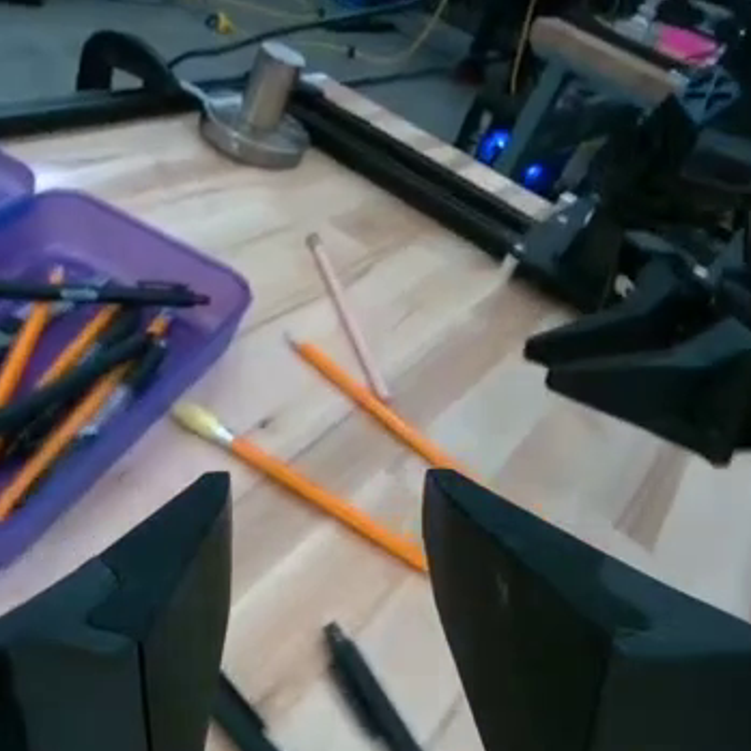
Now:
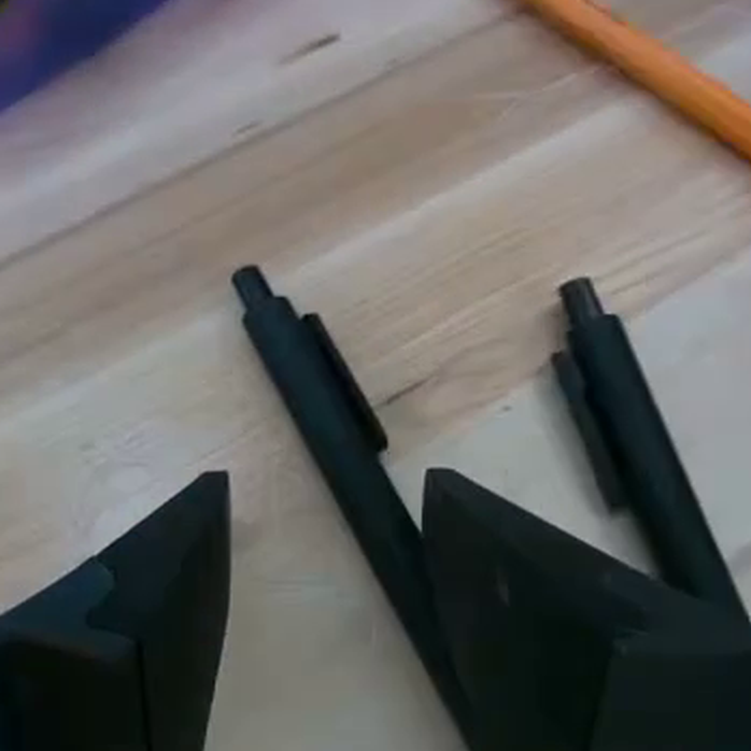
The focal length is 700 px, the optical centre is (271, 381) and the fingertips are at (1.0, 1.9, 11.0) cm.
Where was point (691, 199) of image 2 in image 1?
[364, 570]
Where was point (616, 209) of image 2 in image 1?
[335, 580]
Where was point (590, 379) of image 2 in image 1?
[348, 674]
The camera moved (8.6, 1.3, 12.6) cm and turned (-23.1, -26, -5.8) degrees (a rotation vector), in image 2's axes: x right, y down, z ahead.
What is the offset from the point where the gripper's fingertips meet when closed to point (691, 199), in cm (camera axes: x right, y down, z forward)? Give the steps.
Match in image 1: (364, 570)
Lens distortion: small
With the camera's turn undone = (364, 570) rotated by (23.1, 26, 5.8) degrees = (721, 314)
Shift in y = 314 - 199 = 115 px
Pixels from centre = 314 - 381 = -67 px
Depth = (focal length * move down - pixels from centre * move ahead) / shift = (700 * 1.3 - (-67) * 12.6) / 115 = (910 - (-844.2)) / 115 = 1754.2 / 115 = 15.3 cm
Right of the camera = (x - centre x) * depth / focal length = (691 - 271) * 15.3 / 700 = 9.2 cm
Down from the camera = (y - centre y) * depth / focal length = (199 - 381) * 15.3 / 700 = -4.0 cm
Offset = (right, down, depth) - fingertips = (9.2, -4.0, 15.3) - (1.0, 1.9, 11.0) = (8.2, -5.9, 4.3) cm
Between the fingers? no
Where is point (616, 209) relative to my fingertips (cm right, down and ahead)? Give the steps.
Match in image 1: (335, 580)
Lens distortion: small
With the camera's turn undone = (335, 580) rotated by (23.1, 26, 5.8) degrees = (681, 320)
Shift in y = 320 - 209 = 111 px
Pixels from centre = 320 - 381 = -61 px
Depth = (focal length * move down - pixels from centre * move ahead) / shift = (700 * 1.3 - (-61) * 12.6) / 111 = (910 - (-768.6)) / 111 = 1678.6 / 111 = 15.1 cm
Right of the camera = (x - centre x) * depth / focal length = (616 - 271) * 15.1 / 700 = 7.4 cm
Down from the camera = (y - centre y) * depth / focal length = (209 - 381) * 15.1 / 700 = -3.7 cm
Offset = (right, down, depth) - fingertips = (7.4, -3.7, 15.1) - (1.0, 1.9, 11.0) = (6.4, -5.6, 4.1) cm
Between the fingers? no
